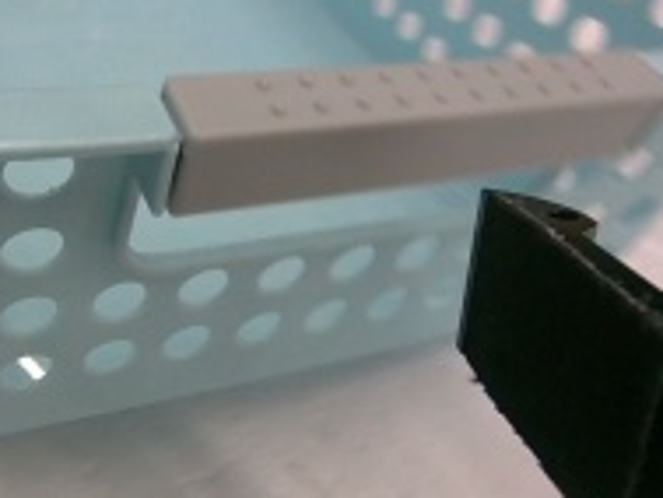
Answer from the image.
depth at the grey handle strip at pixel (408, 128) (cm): 11
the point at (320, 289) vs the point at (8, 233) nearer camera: point at (8, 233)
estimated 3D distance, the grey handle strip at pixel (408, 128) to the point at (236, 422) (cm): 11
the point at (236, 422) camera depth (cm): 19
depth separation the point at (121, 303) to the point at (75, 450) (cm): 5
